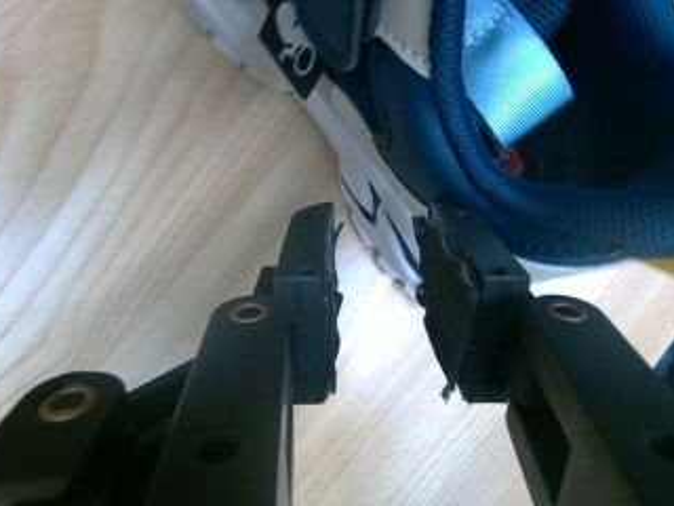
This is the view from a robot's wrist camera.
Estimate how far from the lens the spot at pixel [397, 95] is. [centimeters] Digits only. 9.5
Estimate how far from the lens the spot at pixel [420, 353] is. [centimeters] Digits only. 17.2
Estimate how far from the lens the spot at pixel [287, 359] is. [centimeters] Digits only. 6.9
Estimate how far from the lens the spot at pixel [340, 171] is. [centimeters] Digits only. 16.1
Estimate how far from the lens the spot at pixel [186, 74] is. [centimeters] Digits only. 15.3
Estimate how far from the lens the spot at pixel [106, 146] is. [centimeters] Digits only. 15.0
